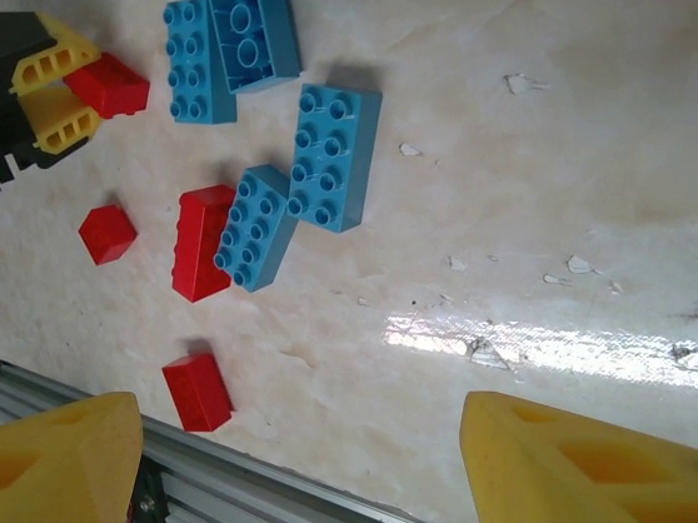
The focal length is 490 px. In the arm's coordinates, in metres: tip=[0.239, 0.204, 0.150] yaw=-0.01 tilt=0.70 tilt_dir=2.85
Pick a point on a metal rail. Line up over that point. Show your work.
Metal rail: at (273, 494)
Going straight down, the gripper lands at: (515, 244)
Gap right in the picture: about -0.138 m
Gap up in the picture: about -0.208 m
Picture right, in the arm's axes = (cos(yaw), sin(yaw)) = (cos(-0.01), sin(-0.01)) = (1.000, -0.010)
Picture up, in the arm's axes = (-sin(yaw), cos(yaw)) = (0.010, 1.000)
Move = gap right * picture right + gap up * picture up = -0.138 * (1.000, -0.010) + (-0.208) * (0.010, 1.000) = (-0.140, -0.207) m
Target = tip + move = (0.239, 0.204) + (-0.140, -0.207) = (0.099, -0.003) m
Length of the move = sqrt((-0.140)^2 + (-0.207)^2) = 0.250 m
Lined up to begin with (within 0.02 m)? 0.250 >= 0.02, so no
